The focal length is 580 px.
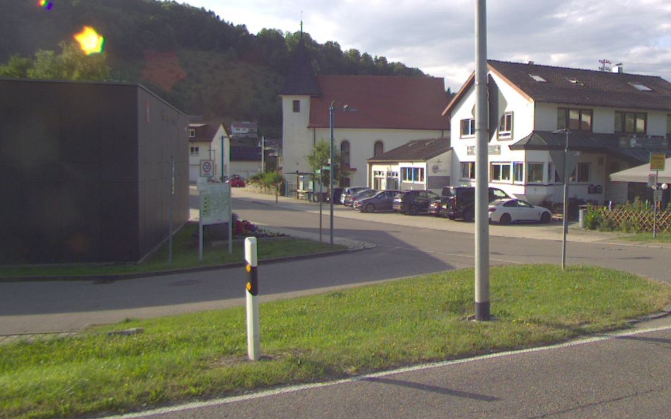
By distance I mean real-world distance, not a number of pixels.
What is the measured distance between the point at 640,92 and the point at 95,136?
35143 mm

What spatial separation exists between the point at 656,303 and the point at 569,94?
30.0m

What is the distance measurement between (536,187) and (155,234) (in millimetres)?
21437

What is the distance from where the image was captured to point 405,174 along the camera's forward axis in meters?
46.6

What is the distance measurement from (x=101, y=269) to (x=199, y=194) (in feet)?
11.5

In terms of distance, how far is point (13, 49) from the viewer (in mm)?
62858

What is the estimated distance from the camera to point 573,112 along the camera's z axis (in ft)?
122

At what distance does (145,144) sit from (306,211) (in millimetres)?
18229

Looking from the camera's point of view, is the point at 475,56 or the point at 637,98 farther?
the point at 637,98

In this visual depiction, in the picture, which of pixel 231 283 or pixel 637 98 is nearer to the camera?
pixel 231 283

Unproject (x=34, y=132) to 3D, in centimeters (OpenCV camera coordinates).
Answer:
(-939, -235, 1905)

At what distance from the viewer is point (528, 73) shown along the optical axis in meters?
37.2

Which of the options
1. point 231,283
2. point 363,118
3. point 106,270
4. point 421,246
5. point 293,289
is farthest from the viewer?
point 363,118

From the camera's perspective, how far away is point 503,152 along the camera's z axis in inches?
1453

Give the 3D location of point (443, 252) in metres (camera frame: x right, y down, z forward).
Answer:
(3.20, 1.22, 16.78)

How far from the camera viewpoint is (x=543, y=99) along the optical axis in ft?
112

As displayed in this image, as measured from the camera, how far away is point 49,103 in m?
19.1

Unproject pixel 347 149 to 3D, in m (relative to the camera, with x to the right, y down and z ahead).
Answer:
(1.57, -6.75, 67.37)

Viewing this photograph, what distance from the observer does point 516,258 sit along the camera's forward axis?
1467cm

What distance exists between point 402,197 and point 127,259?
865 inches

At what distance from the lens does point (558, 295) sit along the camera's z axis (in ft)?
28.7

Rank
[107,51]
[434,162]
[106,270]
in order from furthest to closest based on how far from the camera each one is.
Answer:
1. [107,51]
2. [434,162]
3. [106,270]

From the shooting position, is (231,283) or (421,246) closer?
(231,283)
